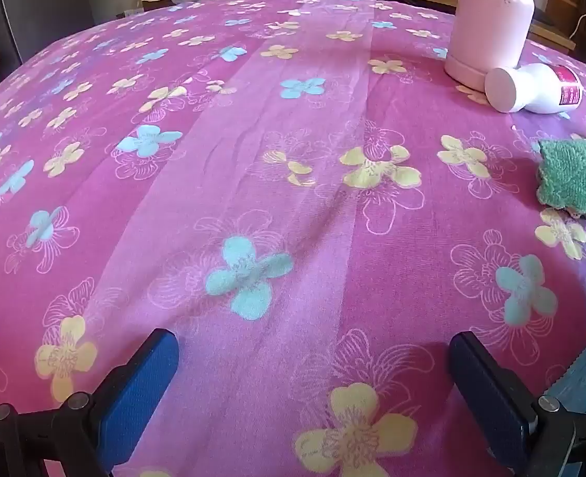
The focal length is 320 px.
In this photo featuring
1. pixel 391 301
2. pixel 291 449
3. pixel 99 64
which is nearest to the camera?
pixel 291 449

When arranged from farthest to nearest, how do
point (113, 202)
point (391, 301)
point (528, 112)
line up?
point (528, 112) → point (113, 202) → point (391, 301)

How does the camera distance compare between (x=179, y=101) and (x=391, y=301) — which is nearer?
(x=391, y=301)

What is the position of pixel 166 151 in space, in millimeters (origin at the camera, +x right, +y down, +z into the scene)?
(-82, -56, 190)

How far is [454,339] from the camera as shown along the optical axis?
0.332 ft

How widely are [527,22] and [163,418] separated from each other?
1.175 ft

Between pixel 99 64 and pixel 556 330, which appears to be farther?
pixel 99 64

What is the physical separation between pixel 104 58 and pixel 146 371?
0.467 m

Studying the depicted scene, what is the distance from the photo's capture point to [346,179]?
165mm

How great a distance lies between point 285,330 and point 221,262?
0.042 metres

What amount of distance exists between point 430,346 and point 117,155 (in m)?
0.217

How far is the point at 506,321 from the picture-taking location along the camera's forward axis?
0.111 metres

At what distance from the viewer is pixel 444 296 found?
122 mm

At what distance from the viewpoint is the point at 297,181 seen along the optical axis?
0.539 feet

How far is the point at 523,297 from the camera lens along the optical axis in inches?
4.62

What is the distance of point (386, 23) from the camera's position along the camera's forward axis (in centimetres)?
36.0

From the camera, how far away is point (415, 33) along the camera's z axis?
0.337m

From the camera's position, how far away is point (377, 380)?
0.104m

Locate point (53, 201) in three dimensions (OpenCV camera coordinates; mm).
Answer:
(-163, -26, 172)

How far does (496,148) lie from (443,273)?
11.9 cm

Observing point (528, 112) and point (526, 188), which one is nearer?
point (526, 188)

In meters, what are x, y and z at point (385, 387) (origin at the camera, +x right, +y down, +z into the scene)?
(0.032, 0.053, 0.102)

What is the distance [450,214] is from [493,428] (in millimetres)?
108
